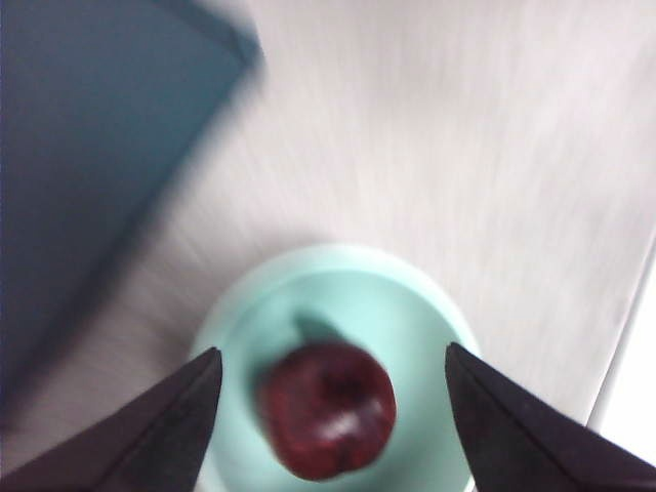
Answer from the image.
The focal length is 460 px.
The side-to-side move that centers the gripper on the bowl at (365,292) is 1.5 centimetres right.
Along the gripper's own axes, the apple is offset from the fingertips by 0.5 centimetres left, 5.4 centimetres down and 4.8 centimetres forward.
